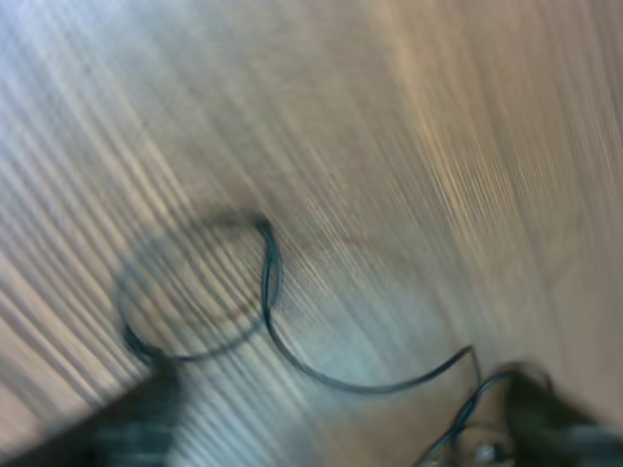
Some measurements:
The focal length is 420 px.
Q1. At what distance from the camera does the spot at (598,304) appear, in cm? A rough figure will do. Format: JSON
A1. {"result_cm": 33}

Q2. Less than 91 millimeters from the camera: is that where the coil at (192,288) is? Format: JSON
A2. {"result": false}

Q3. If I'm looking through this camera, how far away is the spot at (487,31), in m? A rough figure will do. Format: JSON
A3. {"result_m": 0.23}

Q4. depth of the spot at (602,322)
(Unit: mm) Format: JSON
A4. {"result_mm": 334}

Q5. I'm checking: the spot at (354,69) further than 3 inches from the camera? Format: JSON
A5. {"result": true}

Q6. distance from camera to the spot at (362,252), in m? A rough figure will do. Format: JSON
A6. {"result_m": 0.25}

